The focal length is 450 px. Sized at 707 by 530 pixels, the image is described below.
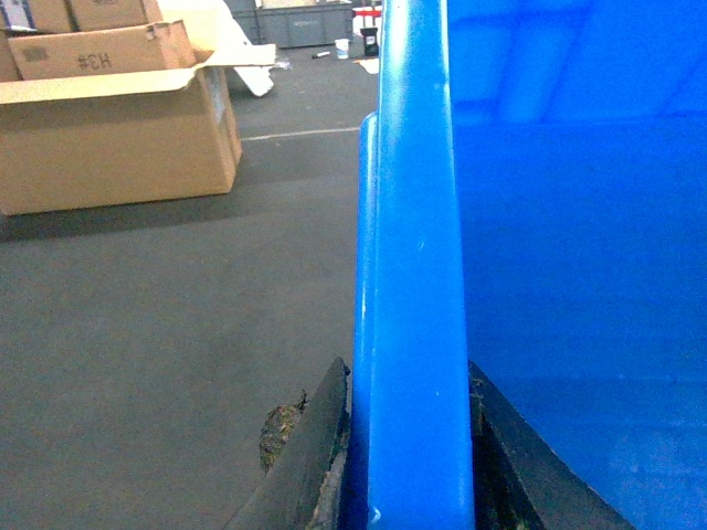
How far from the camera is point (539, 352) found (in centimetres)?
23.1

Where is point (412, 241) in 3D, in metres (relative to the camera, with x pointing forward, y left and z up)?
(0.079, -0.008, 0.006)

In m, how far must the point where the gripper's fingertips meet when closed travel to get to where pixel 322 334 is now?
0.486

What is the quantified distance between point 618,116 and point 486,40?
0.107m

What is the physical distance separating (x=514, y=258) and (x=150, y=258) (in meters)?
0.675

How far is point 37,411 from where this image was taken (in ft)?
1.624

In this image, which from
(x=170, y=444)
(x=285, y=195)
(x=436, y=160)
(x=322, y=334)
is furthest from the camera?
(x=285, y=195)

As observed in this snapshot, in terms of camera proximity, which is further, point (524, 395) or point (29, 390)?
point (29, 390)

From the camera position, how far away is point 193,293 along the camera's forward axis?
67.2 cm

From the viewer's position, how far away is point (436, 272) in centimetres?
7.7

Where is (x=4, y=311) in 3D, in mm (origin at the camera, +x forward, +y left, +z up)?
(651, 527, -54)

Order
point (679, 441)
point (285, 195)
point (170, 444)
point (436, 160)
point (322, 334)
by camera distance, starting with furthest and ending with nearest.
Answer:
point (285, 195), point (322, 334), point (170, 444), point (679, 441), point (436, 160)

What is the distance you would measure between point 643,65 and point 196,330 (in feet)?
1.817

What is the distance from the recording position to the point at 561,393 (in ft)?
0.726

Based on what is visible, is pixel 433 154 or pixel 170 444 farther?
pixel 170 444

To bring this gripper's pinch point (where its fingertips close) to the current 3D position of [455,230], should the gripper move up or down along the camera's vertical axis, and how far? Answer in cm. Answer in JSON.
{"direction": "up", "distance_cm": 3.1}

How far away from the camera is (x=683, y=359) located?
226 millimetres

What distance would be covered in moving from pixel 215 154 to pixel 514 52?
2.624ft

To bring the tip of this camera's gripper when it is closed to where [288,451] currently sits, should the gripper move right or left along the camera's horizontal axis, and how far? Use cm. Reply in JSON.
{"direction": "left", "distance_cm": 2.1}

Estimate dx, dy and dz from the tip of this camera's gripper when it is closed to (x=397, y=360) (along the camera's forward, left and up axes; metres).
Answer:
(-0.029, 0.004, 0.009)

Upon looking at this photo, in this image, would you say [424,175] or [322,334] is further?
[322,334]

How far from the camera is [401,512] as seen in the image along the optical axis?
61mm

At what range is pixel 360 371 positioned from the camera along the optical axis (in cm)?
7.2

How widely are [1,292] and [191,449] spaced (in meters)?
0.494

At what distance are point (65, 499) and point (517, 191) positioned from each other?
467 millimetres

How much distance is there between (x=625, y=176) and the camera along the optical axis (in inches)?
10.27

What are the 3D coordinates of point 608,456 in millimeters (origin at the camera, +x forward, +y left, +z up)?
(207, -113, -84)
